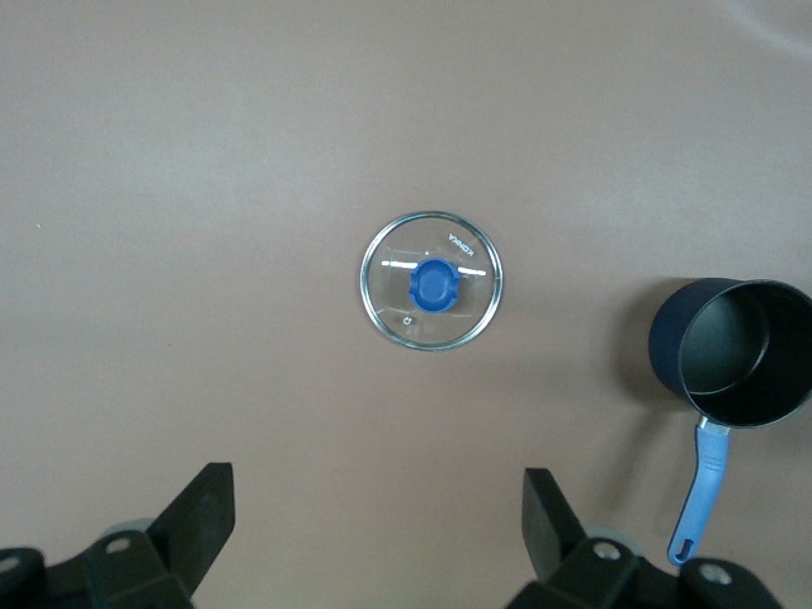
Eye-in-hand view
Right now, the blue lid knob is 15.9 in from the gripper tips.
